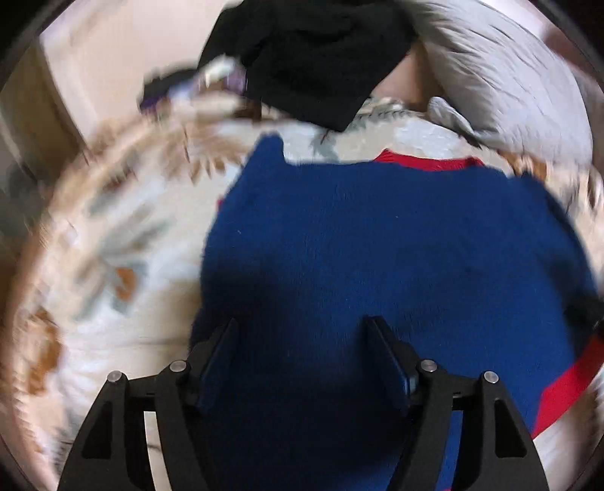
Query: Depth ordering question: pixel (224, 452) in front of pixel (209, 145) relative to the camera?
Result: Yep.
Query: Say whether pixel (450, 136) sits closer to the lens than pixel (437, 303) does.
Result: Nope.
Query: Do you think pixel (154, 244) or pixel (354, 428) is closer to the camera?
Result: pixel (354, 428)
